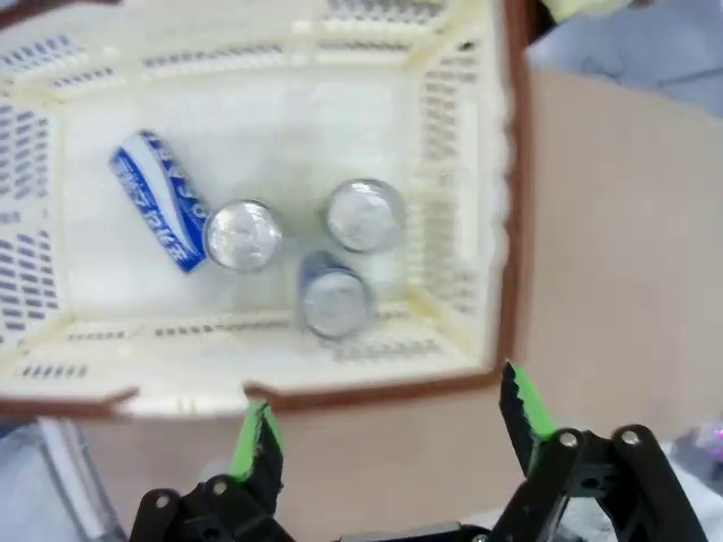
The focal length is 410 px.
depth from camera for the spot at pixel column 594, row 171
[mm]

It's about 435 millimetres away.

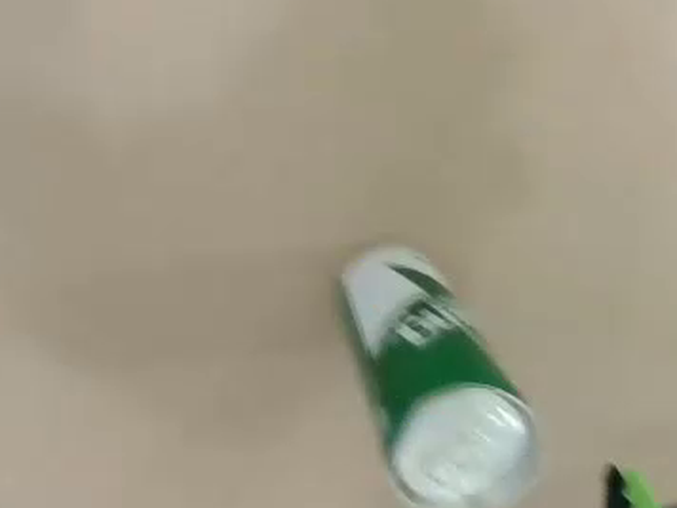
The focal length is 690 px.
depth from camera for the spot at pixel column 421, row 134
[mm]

It's about 309 millimetres away.

